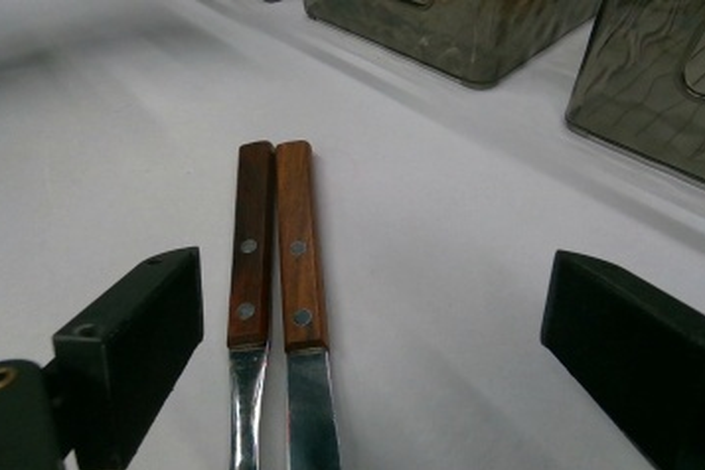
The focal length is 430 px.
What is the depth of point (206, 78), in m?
0.255
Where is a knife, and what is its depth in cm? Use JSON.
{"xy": [313, 439], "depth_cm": 11.5}
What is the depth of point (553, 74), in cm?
21.2
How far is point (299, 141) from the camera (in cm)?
18.7
